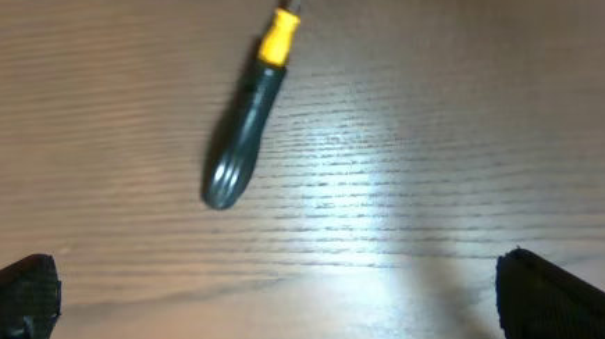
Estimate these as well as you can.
Along the gripper's pointing direction, how far is the fingertip plane from the screwdriver located at (230, 171)?
Answer:
11.1 centimeters.
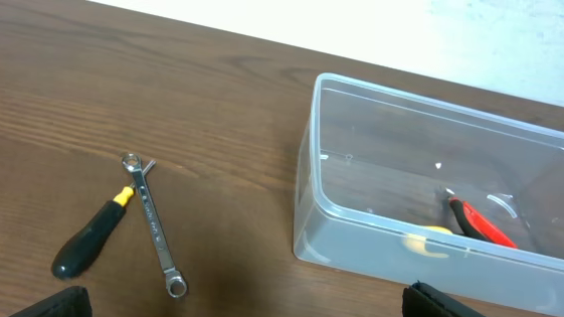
Along the gripper's pointing direction, how far is the fingertip plane from the screwdriver located at (77, 255)?
Answer:
14.0 centimeters.
